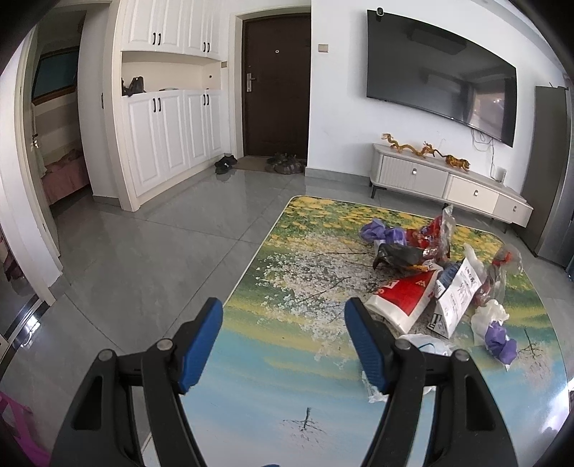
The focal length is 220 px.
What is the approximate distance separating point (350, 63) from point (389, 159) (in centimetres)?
91.6

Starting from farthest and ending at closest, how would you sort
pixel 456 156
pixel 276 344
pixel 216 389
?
pixel 456 156, pixel 276 344, pixel 216 389

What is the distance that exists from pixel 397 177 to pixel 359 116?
24.61 inches

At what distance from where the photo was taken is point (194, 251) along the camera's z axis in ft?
3.654

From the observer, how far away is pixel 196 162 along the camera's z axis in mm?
2112

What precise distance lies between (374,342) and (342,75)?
2037mm

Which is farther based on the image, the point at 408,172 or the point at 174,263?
the point at 408,172

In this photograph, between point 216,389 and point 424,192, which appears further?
point 424,192

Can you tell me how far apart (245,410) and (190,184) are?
212.0 centimetres

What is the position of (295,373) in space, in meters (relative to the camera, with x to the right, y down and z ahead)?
(0.011, 0.123, 0.181)

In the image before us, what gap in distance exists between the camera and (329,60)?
1.380m

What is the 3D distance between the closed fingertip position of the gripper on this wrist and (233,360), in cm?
11.1

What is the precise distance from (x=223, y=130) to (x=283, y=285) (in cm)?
264.5

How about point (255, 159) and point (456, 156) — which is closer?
point (456, 156)

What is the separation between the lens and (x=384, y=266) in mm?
309

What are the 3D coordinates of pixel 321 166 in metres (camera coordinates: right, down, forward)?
(0.353, -0.713, 1.970)

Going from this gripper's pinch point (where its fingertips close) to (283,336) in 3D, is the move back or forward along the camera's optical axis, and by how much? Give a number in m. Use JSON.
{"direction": "forward", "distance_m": 0.085}

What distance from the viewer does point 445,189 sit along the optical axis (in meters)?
1.402

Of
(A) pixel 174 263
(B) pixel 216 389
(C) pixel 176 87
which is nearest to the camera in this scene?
(B) pixel 216 389

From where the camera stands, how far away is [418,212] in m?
1.513

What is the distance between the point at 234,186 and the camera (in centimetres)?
187.5

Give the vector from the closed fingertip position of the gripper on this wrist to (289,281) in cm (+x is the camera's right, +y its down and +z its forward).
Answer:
(0.8, 1.6, 15.4)

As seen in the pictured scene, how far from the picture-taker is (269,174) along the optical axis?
2.128m

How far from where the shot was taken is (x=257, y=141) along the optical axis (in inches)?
102.42

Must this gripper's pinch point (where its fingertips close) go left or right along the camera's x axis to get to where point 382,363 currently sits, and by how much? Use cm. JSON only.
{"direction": "right", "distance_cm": 3.5}

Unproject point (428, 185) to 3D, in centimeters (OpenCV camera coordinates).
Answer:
(115.5, -45.7, 144.2)

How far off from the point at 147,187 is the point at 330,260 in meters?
1.819
